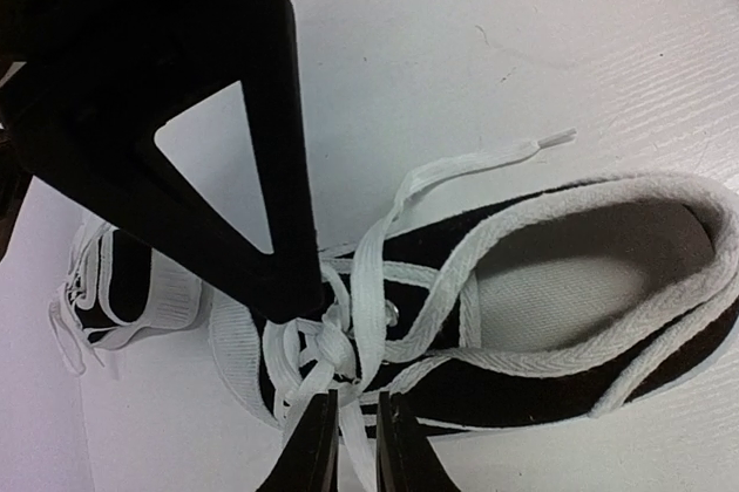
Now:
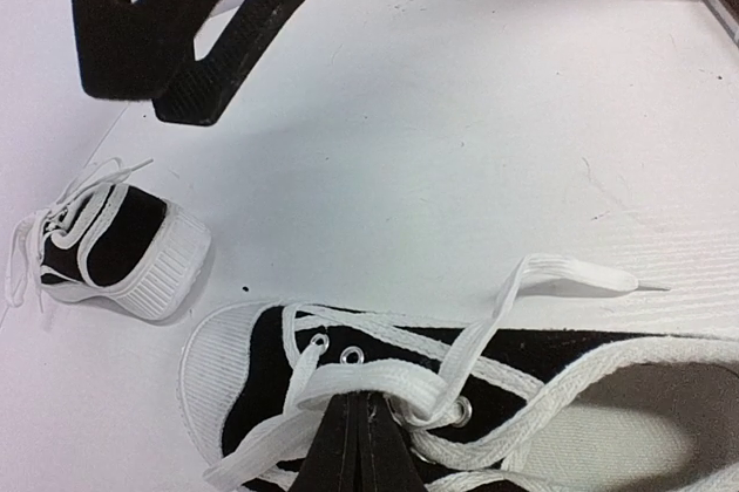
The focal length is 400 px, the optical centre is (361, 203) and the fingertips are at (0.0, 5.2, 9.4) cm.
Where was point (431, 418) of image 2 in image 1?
[367, 326]
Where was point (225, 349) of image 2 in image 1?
[235, 326]
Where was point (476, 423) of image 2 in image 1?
[403, 319]
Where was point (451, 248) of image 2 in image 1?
[384, 159]
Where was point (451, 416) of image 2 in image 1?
[384, 319]
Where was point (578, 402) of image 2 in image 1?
[513, 267]
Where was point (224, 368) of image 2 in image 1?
[241, 341]
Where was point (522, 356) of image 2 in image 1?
[420, 252]
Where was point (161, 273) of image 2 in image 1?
[169, 287]
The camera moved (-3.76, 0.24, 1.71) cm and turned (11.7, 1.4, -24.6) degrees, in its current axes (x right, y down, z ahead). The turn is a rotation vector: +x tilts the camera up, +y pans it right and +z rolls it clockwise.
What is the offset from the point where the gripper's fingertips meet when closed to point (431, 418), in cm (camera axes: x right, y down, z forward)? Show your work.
Same point in image 1: (367, 326)
Lens distortion: large, but it has little effect on this depth
With the camera's turn undone = (367, 326) rotated by (-11.7, -1.4, 24.6) degrees = (283, 408)
Parallax in x = 283 - 431 = -148 px
Pixels from centre = 283 - 361 = -78 px
Depth = (focal length × move right - pixels from centre × move ahead) / parallax = (400 × (-3.76) - (-78) × 1.71) / (-148) = (-1504 - (-133.38)) / (-148) = -1370.62 / (-148) = 9.3 cm
Right of the camera ≈ 1.8 cm
Down from the camera ≈ 5.6 cm
Offset = (right, down, depth) - fingertips = (1.8, 5.6, 9.3) - (0.0, 5.2, 9.4) = (1.8, 0.4, -0.1) cm
Would closing now pinch that exact spot? yes
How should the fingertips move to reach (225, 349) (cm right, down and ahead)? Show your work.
Same point in image 1: (235, 326)
Lens distortion: large, but it has little effect on this depth
With the camera's turn undone = (235, 326) rotated by (-11.7, -1.4, 24.6) degrees = (153, 348)
Parallax in x = 153 - 225 = -72 px
Pixels from centre = 153 - 361 = -208 px
Depth = (focal length × move right - pixels from centre × move ahead) / parallax = (400 × (-3.76) - (-208) × 1.71) / (-72) = (-1504 - (-355.68)) / (-72) = -1148.32 / (-72) = 15.9 cm
Right of the camera ≈ -5.9 cm
Down from the camera ≈ 6.3 cm
Offset = (right, down, depth) - fingertips = (-5.9, 6.3, 15.9) - (0.0, 5.2, 9.4) = (-5.9, 1.1, 6.5) cm
Would closing now pinch that exact spot? no
